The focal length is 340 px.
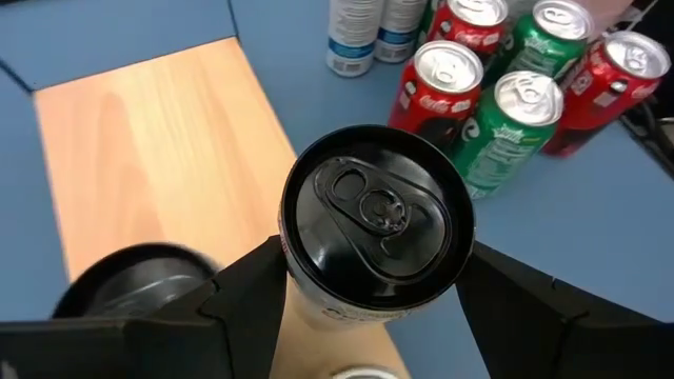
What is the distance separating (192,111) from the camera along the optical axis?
0.32 meters

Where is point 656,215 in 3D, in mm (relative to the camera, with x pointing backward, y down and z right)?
(-366, 24, 344)

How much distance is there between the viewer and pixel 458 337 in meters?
0.29

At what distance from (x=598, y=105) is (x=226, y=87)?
0.35m

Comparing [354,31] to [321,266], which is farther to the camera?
[354,31]

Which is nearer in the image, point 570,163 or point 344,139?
point 344,139

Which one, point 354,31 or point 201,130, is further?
point 354,31

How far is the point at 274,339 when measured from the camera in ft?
0.29

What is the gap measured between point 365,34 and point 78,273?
1.090 feet

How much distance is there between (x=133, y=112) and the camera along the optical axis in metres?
0.31

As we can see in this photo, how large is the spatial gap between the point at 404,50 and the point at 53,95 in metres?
0.36

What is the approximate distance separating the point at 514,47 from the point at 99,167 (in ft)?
1.28

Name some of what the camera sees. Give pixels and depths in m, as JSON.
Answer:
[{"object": "black-topped can", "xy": [377, 216], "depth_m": 0.099}]

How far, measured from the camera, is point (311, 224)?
98 mm

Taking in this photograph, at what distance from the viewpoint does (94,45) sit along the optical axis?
15.72 inches

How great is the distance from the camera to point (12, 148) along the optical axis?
0.33 m

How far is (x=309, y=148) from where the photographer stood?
0.330ft

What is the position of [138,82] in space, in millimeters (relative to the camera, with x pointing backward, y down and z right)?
(-329, -107, -196)
